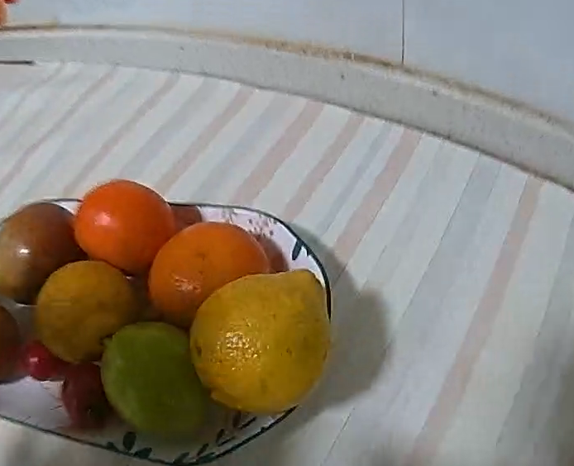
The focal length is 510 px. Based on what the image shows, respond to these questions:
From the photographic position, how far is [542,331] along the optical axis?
0.27 metres

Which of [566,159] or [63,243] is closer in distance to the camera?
[63,243]

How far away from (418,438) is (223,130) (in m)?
0.28

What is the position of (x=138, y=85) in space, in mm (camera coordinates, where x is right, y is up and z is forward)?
(-138, 148, 467)

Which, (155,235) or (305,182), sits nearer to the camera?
(155,235)

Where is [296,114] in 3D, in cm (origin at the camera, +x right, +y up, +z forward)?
(0.8, 9.6, 40.6)

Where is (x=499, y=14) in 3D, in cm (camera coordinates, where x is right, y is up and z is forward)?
(13.1, 14.5, 28.4)

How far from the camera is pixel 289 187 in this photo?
358 millimetres

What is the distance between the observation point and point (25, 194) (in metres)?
0.40

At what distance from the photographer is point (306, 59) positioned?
1.263ft

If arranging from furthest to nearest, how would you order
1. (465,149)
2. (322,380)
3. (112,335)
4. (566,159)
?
(465,149) → (566,159) → (322,380) → (112,335)

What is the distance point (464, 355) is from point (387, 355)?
0.146ft

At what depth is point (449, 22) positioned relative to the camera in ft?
1.02

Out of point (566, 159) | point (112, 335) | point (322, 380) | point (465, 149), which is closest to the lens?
point (112, 335)

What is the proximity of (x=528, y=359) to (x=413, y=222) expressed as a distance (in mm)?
115

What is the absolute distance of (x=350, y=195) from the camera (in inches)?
13.70

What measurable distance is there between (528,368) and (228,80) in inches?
13.27

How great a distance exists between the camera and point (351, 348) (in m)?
0.28

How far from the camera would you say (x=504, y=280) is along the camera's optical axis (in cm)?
29.6

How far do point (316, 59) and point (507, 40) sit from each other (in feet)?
0.48

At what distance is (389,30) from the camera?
340 mm

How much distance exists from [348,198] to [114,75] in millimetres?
292

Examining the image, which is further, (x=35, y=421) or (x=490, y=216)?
(x=490, y=216)
